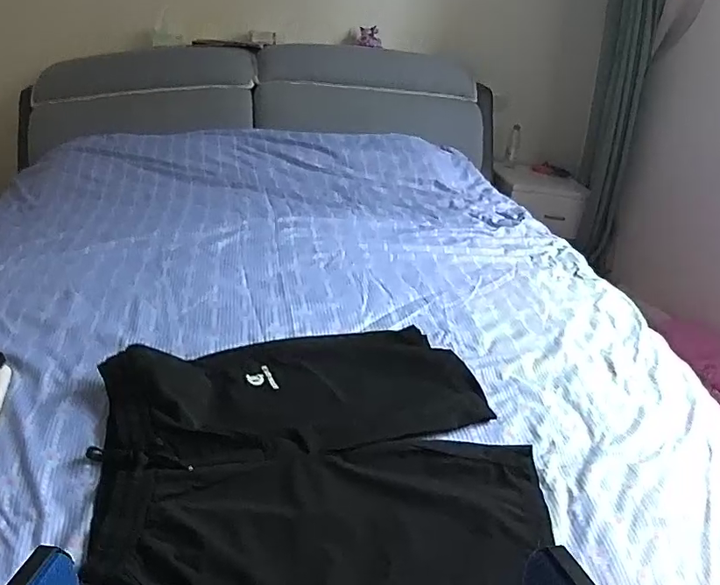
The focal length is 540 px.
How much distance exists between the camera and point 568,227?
2276mm

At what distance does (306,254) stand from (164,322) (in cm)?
35.8

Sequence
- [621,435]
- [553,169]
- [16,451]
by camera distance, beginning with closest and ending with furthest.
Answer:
[16,451] < [621,435] < [553,169]

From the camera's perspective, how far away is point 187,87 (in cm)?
179.0

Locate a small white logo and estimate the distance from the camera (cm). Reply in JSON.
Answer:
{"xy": [256, 380], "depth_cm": 72.4}

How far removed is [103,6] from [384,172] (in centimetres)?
135.2

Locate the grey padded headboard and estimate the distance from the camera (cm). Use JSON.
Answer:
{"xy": [254, 97], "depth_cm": 186.2}

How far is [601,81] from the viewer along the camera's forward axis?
215.1 cm

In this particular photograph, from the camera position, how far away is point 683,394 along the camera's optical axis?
2.733ft

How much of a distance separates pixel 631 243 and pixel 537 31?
3.314 feet

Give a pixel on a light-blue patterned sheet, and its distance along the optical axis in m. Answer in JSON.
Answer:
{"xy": [271, 259], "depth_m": 1.050}

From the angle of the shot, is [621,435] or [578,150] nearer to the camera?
[621,435]

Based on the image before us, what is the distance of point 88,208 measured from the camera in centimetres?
123.9

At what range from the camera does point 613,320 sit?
40.73 inches

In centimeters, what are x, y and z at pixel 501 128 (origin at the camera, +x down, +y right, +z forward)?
(-76.2, 64.6, 232.9)

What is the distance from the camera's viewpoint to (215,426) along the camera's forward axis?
0.62m

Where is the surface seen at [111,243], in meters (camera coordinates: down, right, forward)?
(-0.121, -0.517, 1.054)

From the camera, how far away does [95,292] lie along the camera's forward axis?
874 mm

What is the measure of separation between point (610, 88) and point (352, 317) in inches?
71.84

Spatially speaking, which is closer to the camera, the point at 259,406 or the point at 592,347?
the point at 259,406
